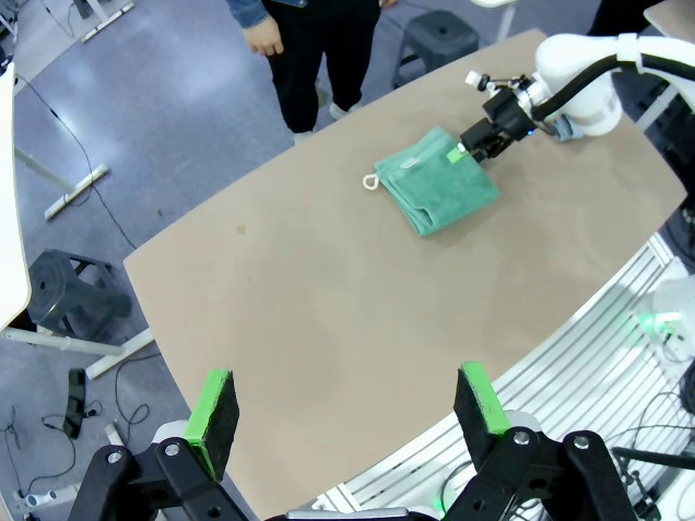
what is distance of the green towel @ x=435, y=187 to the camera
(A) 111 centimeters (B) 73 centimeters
B
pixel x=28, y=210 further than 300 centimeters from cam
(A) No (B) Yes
A
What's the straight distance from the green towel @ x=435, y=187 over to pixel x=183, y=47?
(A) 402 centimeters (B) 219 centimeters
B
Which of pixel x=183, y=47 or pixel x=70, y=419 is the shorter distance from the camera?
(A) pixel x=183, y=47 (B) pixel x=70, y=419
B
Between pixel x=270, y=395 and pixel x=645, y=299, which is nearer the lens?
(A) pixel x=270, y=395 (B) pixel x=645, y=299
A
